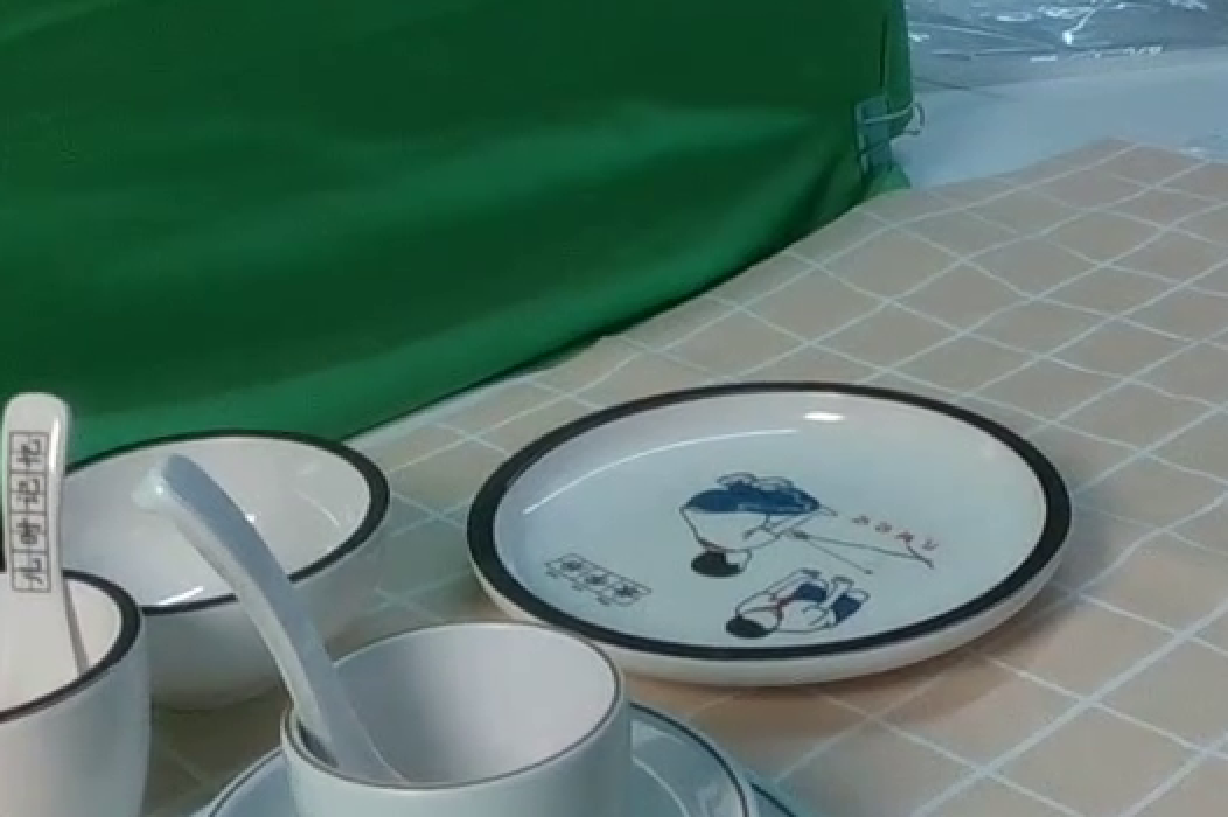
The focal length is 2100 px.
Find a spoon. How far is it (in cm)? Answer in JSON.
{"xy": [183, 493], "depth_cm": 42.3}
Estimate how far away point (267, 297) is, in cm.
74.8
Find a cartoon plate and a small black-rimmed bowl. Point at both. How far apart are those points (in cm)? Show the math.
Cartoon plate: at (776, 528), depth ≈ 68.7 cm
Small black-rimmed bowl: at (309, 482), depth ≈ 63.3 cm
Offset in the image plane ≈ 14.2 cm
Depth offset = 68.7 − 63.3 = 5.4 cm
Distance = √(offset in the image plane² + depth offset²) = √(14.2² + 5.4²) = 15.2 cm
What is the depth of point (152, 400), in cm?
72.6
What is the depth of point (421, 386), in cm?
80.0
